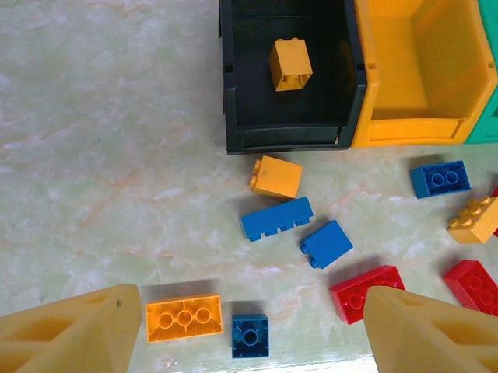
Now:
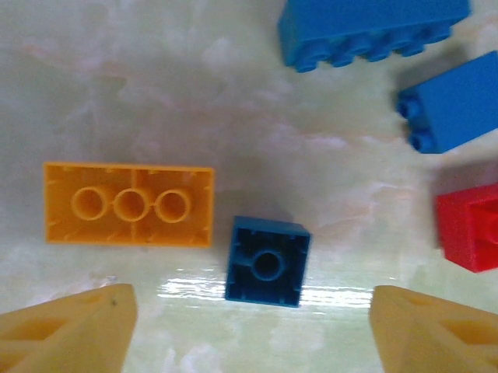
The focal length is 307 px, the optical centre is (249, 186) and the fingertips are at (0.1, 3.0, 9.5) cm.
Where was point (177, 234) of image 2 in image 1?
[206, 328]
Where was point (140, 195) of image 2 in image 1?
[188, 312]
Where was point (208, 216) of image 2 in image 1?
[220, 317]
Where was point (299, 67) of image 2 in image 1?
[251, 239]
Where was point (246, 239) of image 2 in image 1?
[238, 326]
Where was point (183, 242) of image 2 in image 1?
[209, 332]
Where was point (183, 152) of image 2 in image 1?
[203, 287]
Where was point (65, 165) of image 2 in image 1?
[154, 304]
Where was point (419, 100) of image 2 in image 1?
[306, 246]
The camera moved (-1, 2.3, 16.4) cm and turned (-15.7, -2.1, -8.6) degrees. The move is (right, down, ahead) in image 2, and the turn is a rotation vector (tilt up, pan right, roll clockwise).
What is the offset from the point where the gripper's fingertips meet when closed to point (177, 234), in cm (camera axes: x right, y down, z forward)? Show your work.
Same point in image 1: (206, 328)
Lens distortion: small
With the camera's turn undone = (206, 328) rotated by (15.7, 2.1, 8.6) degrees = (207, 229)
Shift in x = 207 − 177 = 30 px
Pixels from centre = 207 − 249 = -42 px
Depth = (focal length × move right − pixels from centre × move ahead) ÷ shift = (307 × (-1) − (-42) × 16.4) ÷ 30 = (-307 − (-688.8)) ÷ 30 = 381.8 ÷ 30 = 12.7 cm
Right of the camera = (x − centre x) × depth ÷ focal length = (177 − 249) × 12.7 ÷ 307 = -3.0 cm
Down from the camera = (y − centre y) × depth ÷ focal length = (234 − 186) × 12.7 ÷ 307 = 2.0 cm
From the fingertips = (right, down, depth) − fingertips = (-3.0, 2.0, 12.7) − (0.1, 3.0, 9.5) = (-3.1, -1.0, 3.2) cm
Between the fingers? no
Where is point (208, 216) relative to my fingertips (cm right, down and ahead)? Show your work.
Same point in image 1: (220, 317)
Lens distortion: small, but the parallax is too slight for a reliable depth
Depth ≈ 12.1 cm
Right of the camera = (x − centre x) × depth ÷ focal length = (208 − 249) × 12.1 ÷ 307 = -1.6 cm
Down from the camera = (y − centre y) × depth ÷ focal length = (216 − 186) × 12.1 ÷ 307 = 1.2 cm
From the fingertips = (right, down, depth) − fingertips = (-1.6, 1.2, 12.1) − (0.1, 3.0, 9.5) = (-1.7, -1.8, 2.6) cm
Between the fingers? no
